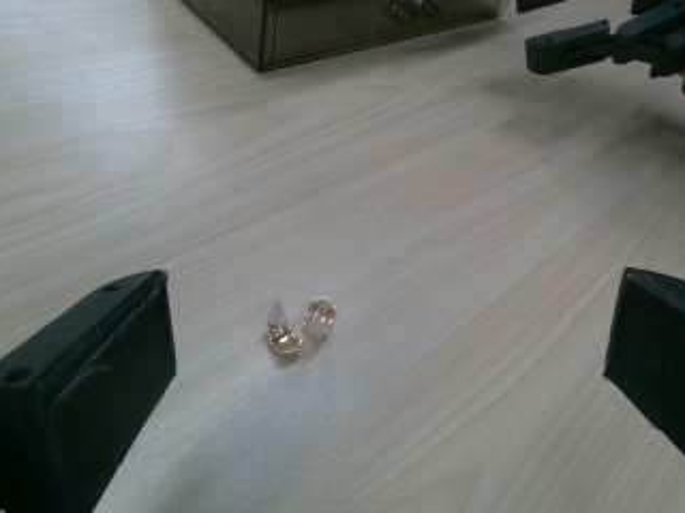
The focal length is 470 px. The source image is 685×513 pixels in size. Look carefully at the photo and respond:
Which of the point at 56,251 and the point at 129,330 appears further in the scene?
the point at 56,251

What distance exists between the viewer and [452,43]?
1.060 ft

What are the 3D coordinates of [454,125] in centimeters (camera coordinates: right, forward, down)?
(6.4, 26.4, -7.5)

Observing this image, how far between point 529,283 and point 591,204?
79 millimetres

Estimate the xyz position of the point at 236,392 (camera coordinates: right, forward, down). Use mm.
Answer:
(-33, 147, 43)

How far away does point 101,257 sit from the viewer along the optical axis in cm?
16.5

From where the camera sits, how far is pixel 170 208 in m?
0.184

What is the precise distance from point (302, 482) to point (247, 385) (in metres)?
0.034

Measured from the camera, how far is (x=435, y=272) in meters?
0.194

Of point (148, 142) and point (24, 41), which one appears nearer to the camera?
point (148, 142)

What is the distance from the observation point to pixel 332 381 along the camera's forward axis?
0.511ft

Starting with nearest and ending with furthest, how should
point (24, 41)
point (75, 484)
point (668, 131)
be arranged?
point (75, 484), point (24, 41), point (668, 131)

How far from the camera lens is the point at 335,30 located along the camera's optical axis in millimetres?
265

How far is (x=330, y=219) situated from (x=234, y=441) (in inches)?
3.86

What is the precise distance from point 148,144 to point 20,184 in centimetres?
5.1

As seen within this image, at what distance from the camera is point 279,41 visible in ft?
0.804

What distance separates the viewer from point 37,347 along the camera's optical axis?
0.211 feet

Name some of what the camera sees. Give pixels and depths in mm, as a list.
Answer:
- earrings (287,340): 159 mm
